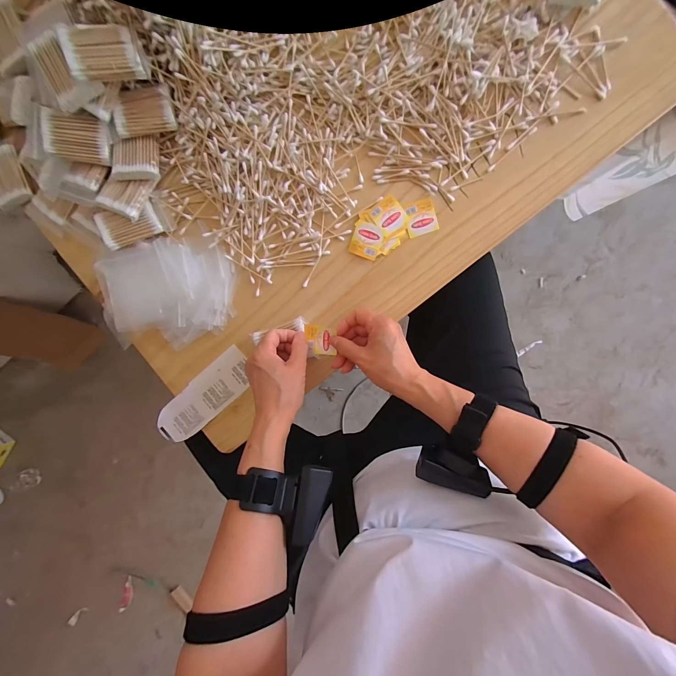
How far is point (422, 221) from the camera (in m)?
0.400
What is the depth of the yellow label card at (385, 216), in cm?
40.1
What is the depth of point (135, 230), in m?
0.405
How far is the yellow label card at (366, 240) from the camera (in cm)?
40.9
